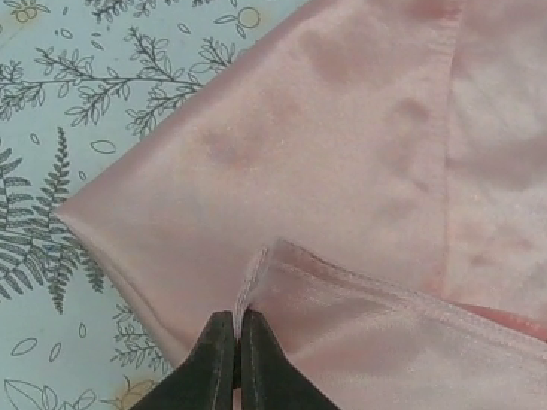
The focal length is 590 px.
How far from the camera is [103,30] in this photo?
0.821 ft

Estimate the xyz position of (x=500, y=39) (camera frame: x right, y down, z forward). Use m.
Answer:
(0.095, -0.069, 0.256)

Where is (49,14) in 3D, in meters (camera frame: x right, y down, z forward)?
(-0.095, -0.081, 0.250)

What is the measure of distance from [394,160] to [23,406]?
189 millimetres

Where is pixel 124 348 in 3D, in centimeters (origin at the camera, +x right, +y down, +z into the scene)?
(-6.4, 6.1, 24.3)

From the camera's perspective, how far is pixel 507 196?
0.252 meters

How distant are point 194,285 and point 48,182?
77 mm

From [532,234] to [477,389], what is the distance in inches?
2.73

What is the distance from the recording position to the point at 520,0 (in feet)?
0.845

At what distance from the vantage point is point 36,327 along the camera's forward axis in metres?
0.242

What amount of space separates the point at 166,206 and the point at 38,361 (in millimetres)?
88

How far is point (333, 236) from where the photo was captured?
243mm

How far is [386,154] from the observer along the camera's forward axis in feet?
0.815

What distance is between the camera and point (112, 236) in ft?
0.764

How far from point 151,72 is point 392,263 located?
0.129m

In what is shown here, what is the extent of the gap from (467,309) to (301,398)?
0.576 ft

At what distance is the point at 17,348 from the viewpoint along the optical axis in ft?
0.791

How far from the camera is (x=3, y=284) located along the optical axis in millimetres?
242
